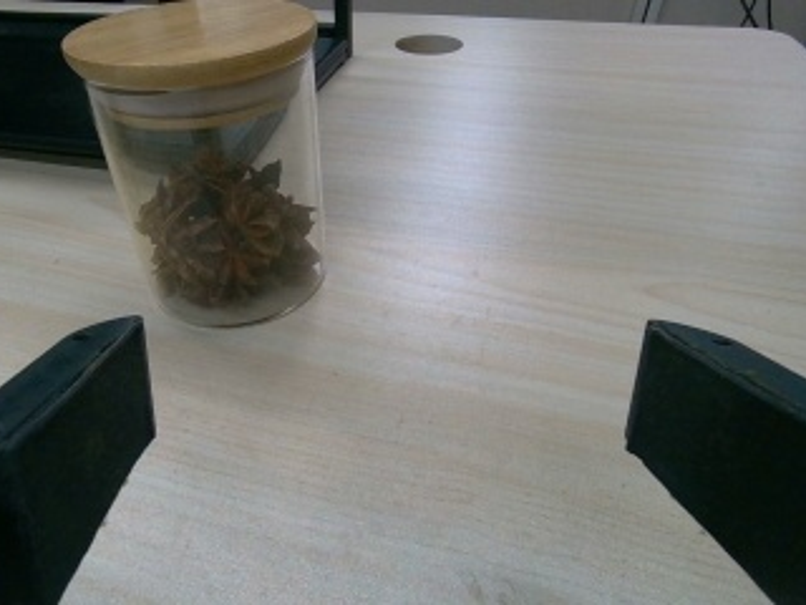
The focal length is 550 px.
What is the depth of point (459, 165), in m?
0.260
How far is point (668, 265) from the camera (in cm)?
19.9
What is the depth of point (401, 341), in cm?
17.5
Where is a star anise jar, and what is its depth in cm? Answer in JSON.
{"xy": [195, 69], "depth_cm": 12.6}
